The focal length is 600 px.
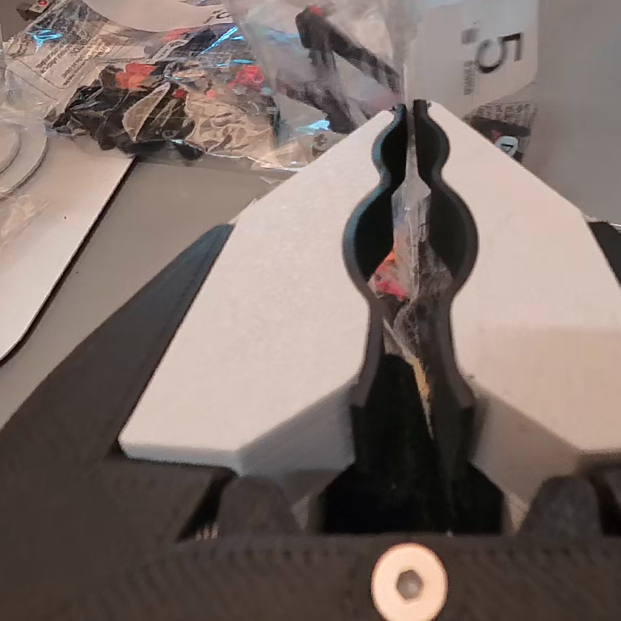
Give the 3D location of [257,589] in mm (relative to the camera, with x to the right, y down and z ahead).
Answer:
(-3, 21, 57)

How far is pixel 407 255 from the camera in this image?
23.1 centimetres

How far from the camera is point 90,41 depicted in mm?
351

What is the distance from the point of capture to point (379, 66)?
18.0 centimetres

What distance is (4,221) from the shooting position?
0.294 m

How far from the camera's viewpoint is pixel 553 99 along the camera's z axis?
29.6 centimetres

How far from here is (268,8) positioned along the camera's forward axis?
0.643 feet

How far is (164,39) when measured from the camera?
0.354 meters

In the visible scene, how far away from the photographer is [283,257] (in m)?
0.091

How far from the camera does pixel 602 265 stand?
8.2cm
